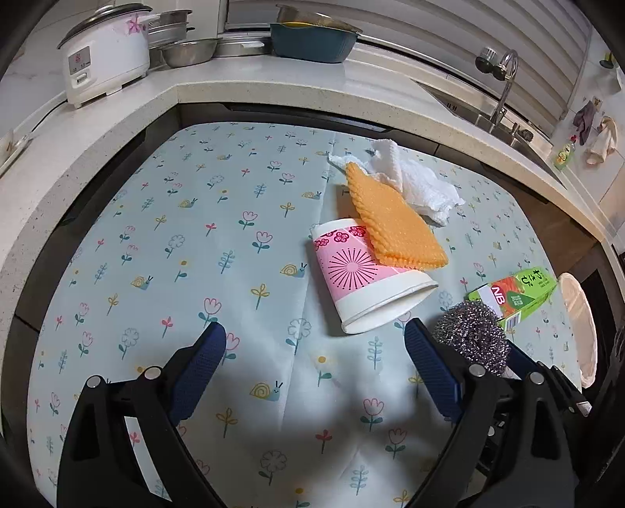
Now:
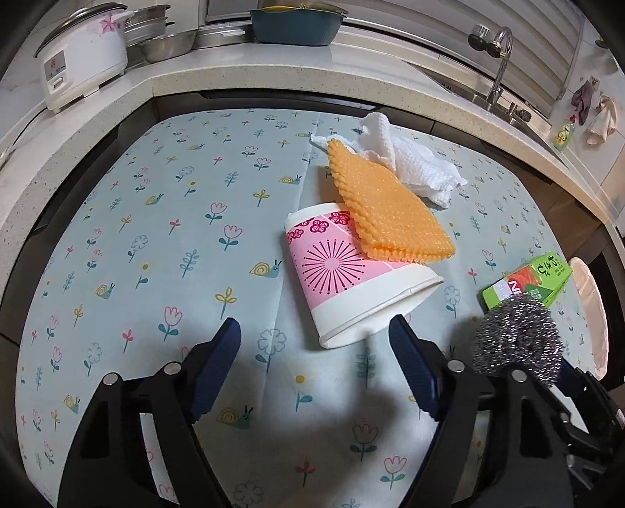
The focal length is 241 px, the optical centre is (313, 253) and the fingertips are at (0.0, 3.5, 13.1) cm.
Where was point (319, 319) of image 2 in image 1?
[341, 309]
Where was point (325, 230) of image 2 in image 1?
[346, 240]
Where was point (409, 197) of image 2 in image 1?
[413, 216]
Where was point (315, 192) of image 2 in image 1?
[333, 207]
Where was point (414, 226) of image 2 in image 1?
[416, 240]
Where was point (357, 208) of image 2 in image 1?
[372, 224]
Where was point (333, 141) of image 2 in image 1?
[351, 164]
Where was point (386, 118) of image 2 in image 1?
[396, 144]
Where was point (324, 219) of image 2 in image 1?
[345, 231]
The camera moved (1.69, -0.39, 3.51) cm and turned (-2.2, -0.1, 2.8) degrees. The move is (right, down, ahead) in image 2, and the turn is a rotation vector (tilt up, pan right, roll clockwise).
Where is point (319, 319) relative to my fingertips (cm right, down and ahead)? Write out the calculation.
Match in image 1: (341, 309)
Lens distortion: small
Without the rotation = (341, 309) rotated by (2.2, 0.1, -2.8) degrees = (344, 298)
Disparity in x = 344 - 319 = 25 px
Pixels from centre = 344 - 313 = 31 px
Depth = (focal length * move right - pixels from centre * move ahead) / disparity = (241 * 1.69 - 31 * 3.51) / 25 = (407.29 - 108.81) / 25 = 298.48 / 25 = 11.9 cm
Right of the camera = (x - centre x) * depth / focal length = (319 - 313) * 11.9 / 241 = 0.3 cm
Down from the camera = (y - centre y) * depth / focal length = (319 - 253) * 11.9 / 241 = 3.3 cm
Offset = (right, down, depth) - fingertips = (0.3, 3.3, 11.9) - (0.0, 3.5, 13.1) = (0.3, -0.2, -1.2) cm
Between the fingers? yes
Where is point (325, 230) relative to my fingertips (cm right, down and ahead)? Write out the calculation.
Match in image 1: (346, 240)
Lens distortion: small
Without the rotation = (346, 240) rotated by (2.2, 0.1, -2.8) degrees = (346, 229)
Disparity in x = 346 - 325 = 21 px
Pixels from centre = 346 - 313 = 33 px
Depth = (focal length * move right - pixels from centre * move ahead) / disparity = (241 * 1.69 - 33 * 3.51) / 21 = (407.29 - 115.83) / 21 = 291.46 / 21 = 13.9 cm
Right of the camera = (x - centre x) * depth / focal length = (325 - 313) * 13.9 / 241 = 0.7 cm
Down from the camera = (y - centre y) * depth / focal length = (230 - 253) * 13.9 / 241 = -1.3 cm
Offset = (right, down, depth) - fingertips = (0.7, -1.3, 13.9) - (0.0, 3.5, 13.1) = (0.7, -4.8, 0.8) cm
Between the fingers? no
